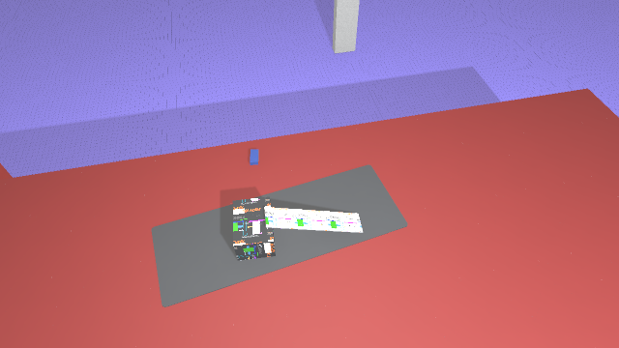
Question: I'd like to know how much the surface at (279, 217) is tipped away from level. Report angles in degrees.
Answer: 17

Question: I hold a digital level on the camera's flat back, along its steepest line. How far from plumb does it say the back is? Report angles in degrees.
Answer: 49

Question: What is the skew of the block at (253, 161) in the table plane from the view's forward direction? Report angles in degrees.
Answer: 2

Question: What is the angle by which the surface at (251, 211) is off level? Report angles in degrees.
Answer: 0

